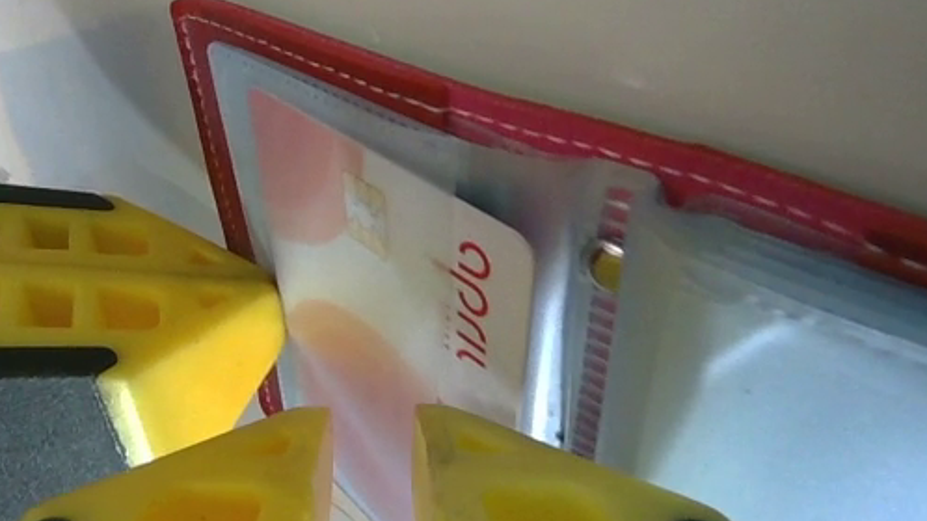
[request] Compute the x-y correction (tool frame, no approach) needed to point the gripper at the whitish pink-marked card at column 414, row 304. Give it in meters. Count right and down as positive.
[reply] [+0.006, -0.011]
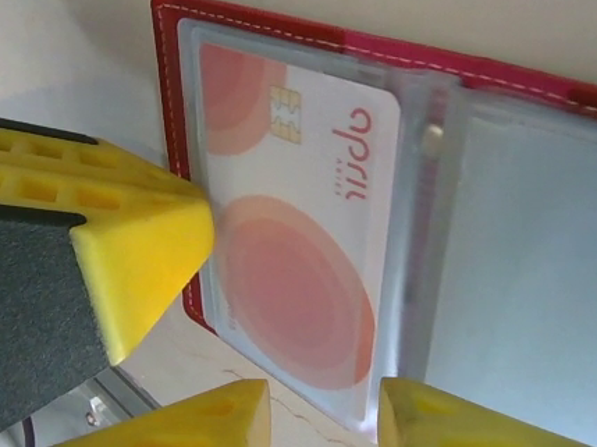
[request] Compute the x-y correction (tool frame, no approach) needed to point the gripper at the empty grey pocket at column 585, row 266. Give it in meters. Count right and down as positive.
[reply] [+0.039, -0.027]
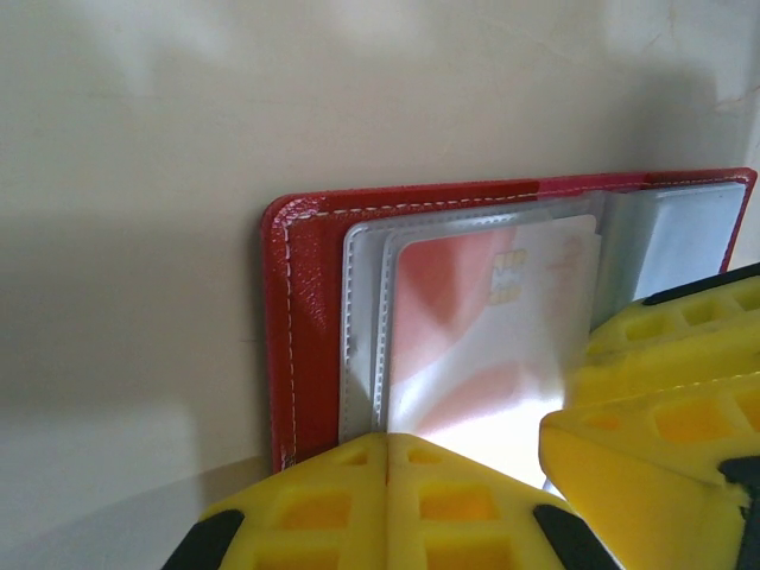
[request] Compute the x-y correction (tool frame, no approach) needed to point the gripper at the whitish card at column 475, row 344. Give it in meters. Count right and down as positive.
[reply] [+0.018, -0.018]
